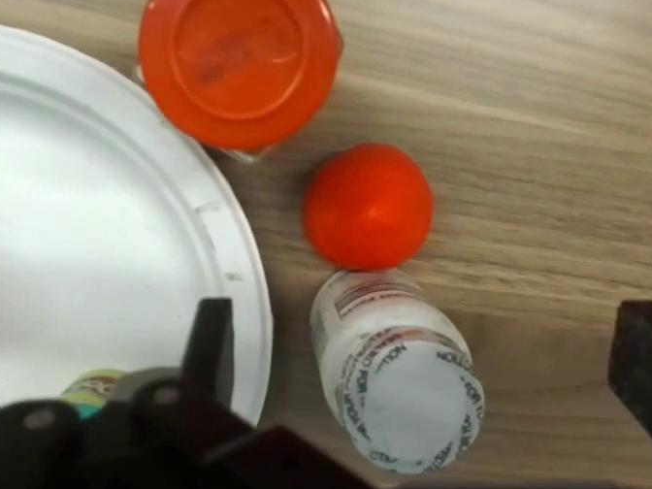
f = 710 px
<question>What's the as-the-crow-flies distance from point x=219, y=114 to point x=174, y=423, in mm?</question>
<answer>73 mm</answer>
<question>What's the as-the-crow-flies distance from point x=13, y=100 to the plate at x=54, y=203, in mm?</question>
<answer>40 mm</answer>
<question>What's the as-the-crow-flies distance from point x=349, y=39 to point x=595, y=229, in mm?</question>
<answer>120 mm</answer>
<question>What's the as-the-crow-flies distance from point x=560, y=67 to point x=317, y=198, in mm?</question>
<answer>107 mm</answer>
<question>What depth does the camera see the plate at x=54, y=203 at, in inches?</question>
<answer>10.1 in</answer>
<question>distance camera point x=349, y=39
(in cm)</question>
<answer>25.8 cm</answer>
